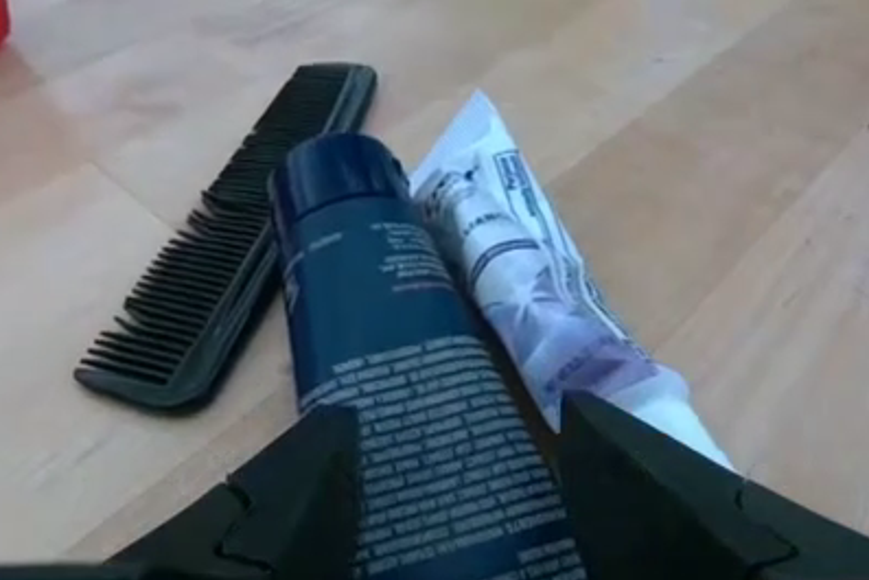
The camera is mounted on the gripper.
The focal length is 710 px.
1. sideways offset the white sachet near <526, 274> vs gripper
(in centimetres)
Right: 1.3cm
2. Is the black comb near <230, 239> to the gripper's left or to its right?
Left
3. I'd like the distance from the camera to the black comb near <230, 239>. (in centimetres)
Approximately 16.2cm
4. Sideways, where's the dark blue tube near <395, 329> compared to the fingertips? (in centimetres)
Left: 0.9cm
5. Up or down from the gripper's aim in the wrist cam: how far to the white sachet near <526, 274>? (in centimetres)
Up: 1.6cm
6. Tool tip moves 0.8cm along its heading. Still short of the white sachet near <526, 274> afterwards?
Yes
